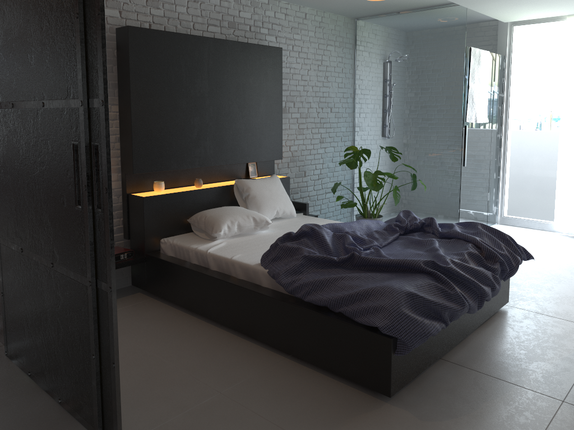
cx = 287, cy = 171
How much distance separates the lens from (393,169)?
5.90 meters

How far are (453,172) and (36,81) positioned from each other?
171 inches

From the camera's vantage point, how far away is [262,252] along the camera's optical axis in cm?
343

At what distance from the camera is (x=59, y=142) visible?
213cm

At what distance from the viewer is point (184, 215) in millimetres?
4027

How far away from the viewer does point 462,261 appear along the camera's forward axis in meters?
2.91

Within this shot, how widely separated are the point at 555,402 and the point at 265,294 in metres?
1.57

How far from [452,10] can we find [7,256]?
4.69m

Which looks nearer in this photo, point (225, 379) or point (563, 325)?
point (225, 379)

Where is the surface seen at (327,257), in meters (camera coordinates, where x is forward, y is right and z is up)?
(2.91, 0.24, -0.51)

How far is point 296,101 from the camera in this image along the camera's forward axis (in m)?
5.38

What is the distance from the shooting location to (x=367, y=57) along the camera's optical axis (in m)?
6.00

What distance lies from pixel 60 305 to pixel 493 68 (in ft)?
17.3

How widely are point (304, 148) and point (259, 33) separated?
1371 mm

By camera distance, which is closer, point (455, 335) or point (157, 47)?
point (455, 335)

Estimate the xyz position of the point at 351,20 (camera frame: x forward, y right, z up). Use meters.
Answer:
(6.01, 0.78, 1.83)

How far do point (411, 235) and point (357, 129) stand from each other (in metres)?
2.83

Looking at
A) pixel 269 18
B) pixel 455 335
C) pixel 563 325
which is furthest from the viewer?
pixel 269 18

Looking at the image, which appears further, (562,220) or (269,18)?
(562,220)

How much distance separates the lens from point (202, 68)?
4.19 m

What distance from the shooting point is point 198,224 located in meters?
3.93

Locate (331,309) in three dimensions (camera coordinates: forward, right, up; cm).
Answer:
(265, 24, -74)

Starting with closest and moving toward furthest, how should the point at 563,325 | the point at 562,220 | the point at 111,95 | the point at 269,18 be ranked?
the point at 563,325 < the point at 111,95 < the point at 269,18 < the point at 562,220
